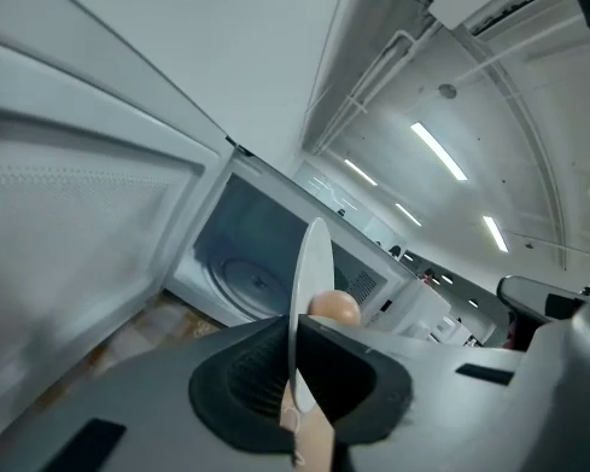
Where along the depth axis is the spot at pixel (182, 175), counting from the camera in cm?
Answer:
14.4
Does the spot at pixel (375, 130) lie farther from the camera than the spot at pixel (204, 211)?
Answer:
yep
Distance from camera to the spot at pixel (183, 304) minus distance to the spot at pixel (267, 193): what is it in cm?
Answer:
4.3
